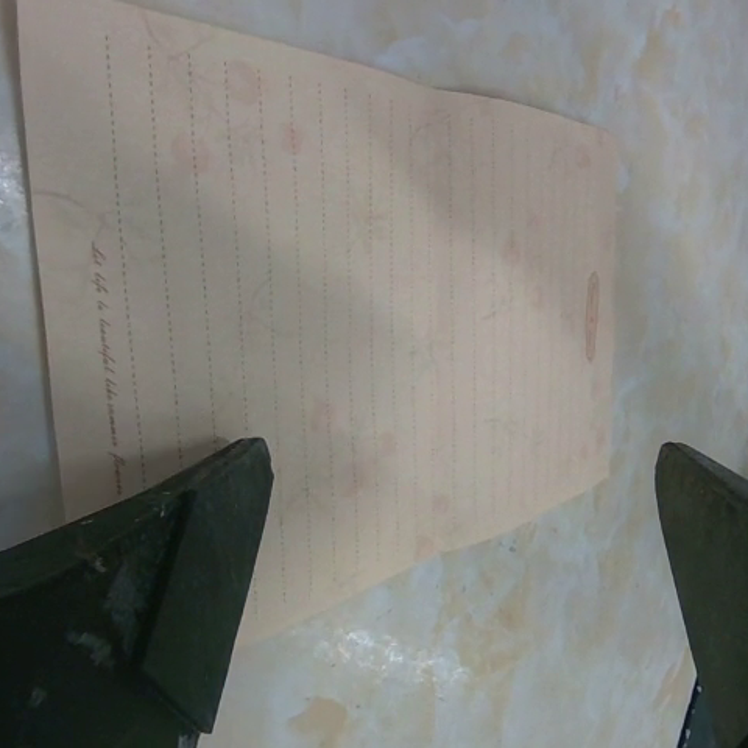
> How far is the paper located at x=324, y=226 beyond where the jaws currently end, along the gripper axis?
approx. 5.5 cm
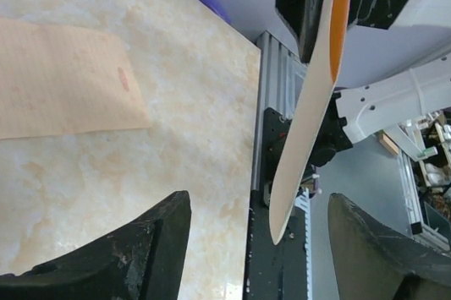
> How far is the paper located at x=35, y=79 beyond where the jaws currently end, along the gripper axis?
approx. 23.1 cm
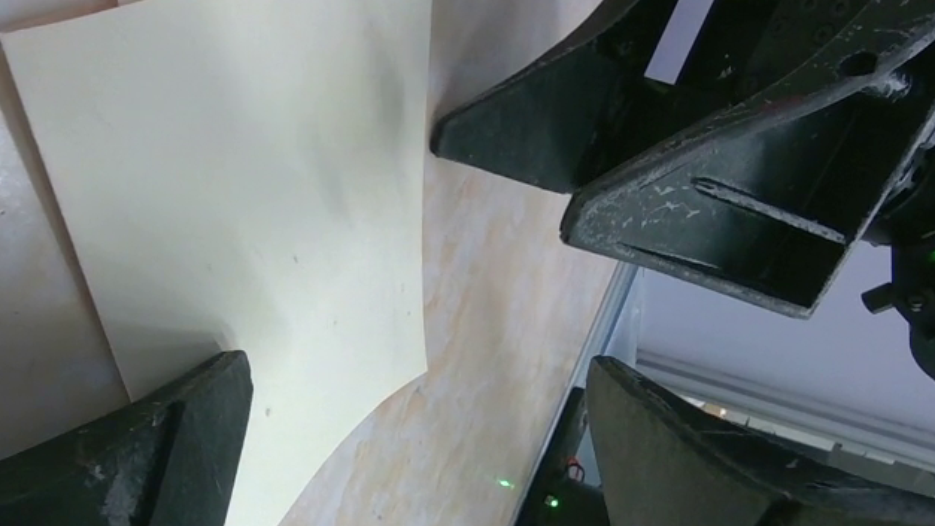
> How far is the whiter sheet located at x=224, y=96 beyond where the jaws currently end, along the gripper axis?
approx. 3.3 cm
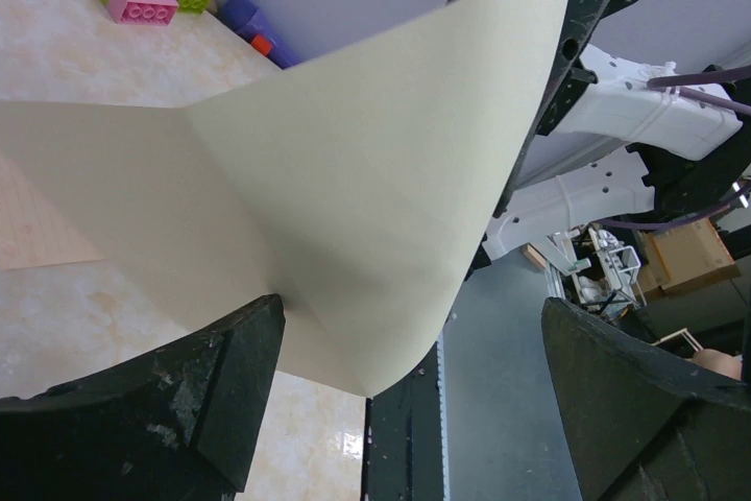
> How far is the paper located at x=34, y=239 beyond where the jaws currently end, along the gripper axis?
approx. 13.9 cm
